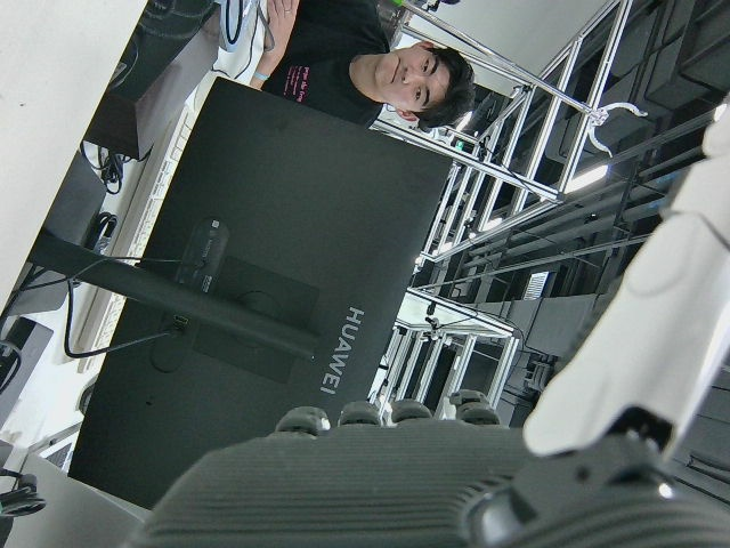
nearest to cam (point (683, 209)|point (134, 168))	point (683, 209)
point (61, 386) distance from lens (centimeters)	79.8
camera depth of point (131, 388) (centimeters)	63.3
depth to point (415, 109) (centimeters)	138.4
